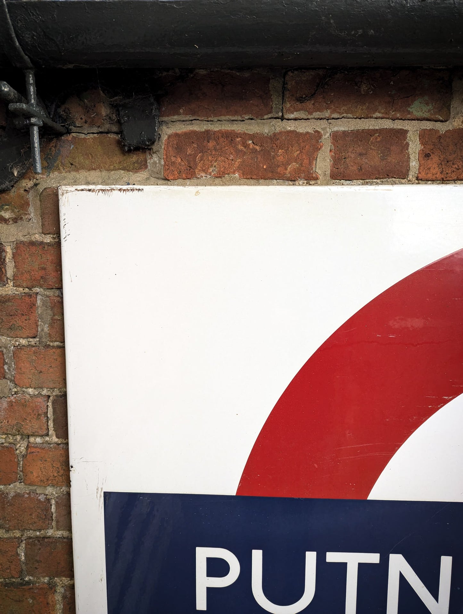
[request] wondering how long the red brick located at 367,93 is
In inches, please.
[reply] It measures roughly 9 inches.
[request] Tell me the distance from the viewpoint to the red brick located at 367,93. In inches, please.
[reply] 23 inches.
